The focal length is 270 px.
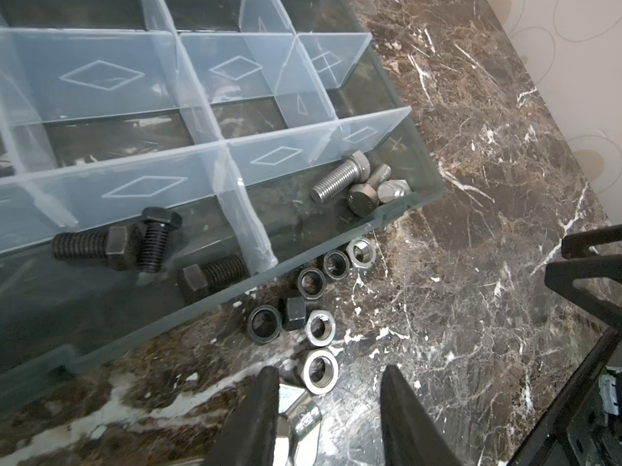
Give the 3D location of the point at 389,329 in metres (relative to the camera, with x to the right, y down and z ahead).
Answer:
(0.060, 0.069, 0.202)

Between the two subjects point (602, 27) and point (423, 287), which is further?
point (602, 27)

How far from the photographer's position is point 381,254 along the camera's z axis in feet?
0.722

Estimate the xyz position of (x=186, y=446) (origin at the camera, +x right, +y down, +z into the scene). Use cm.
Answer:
(-6.3, 10.2, 14.3)

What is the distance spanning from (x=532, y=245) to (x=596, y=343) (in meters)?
0.128

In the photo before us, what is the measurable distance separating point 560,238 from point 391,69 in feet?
0.967

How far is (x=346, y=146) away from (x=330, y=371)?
14.9 centimetres

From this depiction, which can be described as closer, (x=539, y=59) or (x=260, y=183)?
(x=260, y=183)

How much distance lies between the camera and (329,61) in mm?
215

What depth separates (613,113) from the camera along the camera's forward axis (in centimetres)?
41.0

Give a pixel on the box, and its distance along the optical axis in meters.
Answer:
(72, 323), 0.142 meters

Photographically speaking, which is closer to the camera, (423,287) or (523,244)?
(423,287)

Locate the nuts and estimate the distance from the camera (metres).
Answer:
(318,327), 0.184 metres

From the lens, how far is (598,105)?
16.66 inches

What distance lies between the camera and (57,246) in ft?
0.450

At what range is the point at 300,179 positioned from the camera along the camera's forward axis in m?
0.212

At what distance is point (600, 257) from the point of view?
143mm

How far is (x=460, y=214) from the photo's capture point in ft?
0.883

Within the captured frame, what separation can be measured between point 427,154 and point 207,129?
0.156 meters
